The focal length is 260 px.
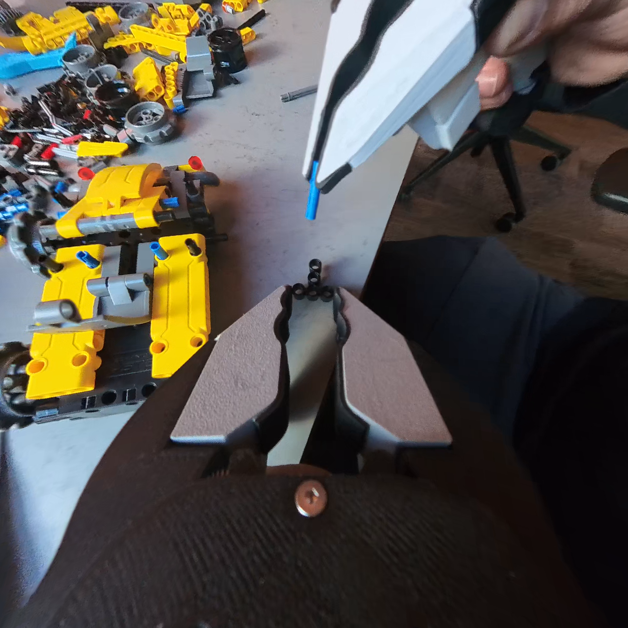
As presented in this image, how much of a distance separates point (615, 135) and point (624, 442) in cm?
171.9

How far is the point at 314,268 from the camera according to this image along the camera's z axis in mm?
159

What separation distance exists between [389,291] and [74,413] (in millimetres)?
261

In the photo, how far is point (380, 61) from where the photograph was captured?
8.9 cm

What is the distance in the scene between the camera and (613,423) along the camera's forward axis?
15.0 centimetres

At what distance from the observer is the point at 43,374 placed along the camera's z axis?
0.356 ft

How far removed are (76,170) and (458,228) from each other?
107.7cm

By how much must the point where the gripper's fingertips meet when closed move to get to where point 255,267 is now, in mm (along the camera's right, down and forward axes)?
(-37, -15, 16)

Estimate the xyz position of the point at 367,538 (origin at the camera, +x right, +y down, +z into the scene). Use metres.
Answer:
(0.009, 0.038, 0.045)

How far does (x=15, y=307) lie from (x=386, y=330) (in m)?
0.221

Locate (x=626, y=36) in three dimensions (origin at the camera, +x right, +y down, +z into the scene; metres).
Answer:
(0.132, -0.118, 0.112)

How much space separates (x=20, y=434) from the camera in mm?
135

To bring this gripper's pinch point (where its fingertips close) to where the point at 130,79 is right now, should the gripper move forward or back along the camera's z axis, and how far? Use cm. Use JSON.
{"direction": "forward", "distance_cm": 7.9}

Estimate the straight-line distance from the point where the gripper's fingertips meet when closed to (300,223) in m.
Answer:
0.055

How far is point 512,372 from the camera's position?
0.224 m

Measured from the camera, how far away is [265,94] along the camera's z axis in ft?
0.770

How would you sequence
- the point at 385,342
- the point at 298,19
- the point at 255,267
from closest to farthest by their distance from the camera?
the point at 385,342
the point at 255,267
the point at 298,19

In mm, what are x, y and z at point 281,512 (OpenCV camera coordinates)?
(-6, 36, 48)

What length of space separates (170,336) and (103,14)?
0.370 m

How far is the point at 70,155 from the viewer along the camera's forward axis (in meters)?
0.208

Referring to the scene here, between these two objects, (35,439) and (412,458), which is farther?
(35,439)

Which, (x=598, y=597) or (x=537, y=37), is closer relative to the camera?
(x=537, y=37)

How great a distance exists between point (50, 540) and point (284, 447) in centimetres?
11.0

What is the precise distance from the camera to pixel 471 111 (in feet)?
0.382

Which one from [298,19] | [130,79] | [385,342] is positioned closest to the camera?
[385,342]

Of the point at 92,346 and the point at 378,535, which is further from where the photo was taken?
the point at 92,346

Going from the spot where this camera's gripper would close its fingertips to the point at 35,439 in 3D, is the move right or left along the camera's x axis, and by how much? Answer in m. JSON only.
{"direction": "left", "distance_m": 0.141}
